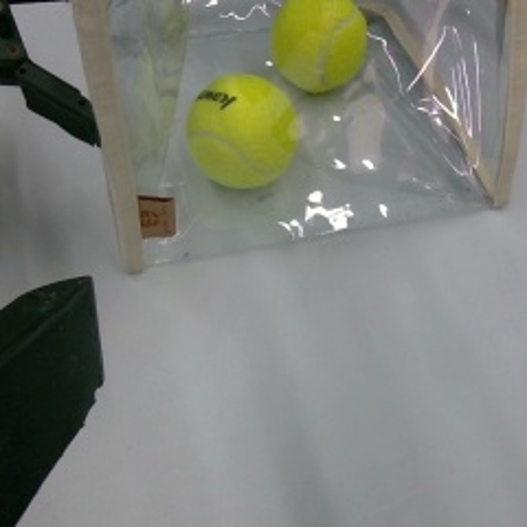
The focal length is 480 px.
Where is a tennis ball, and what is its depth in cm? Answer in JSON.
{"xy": [242, 115], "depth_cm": 25.6}
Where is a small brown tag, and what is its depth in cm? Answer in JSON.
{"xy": [159, 211], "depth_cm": 23.8}
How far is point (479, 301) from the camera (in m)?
0.29
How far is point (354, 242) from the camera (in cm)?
30.0
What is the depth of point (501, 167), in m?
0.30
